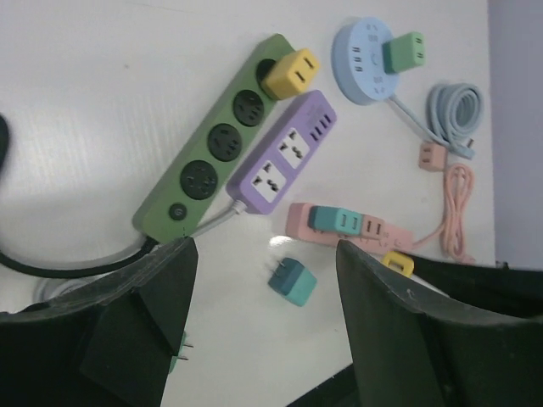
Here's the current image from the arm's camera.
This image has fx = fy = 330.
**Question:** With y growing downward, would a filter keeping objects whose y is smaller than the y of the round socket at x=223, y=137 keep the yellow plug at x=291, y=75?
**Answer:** yes

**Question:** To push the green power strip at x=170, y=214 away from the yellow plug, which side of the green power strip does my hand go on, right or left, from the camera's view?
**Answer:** right

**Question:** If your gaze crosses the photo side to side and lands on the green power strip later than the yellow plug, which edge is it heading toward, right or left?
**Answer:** left

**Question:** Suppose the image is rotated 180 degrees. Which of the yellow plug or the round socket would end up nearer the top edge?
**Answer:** the round socket

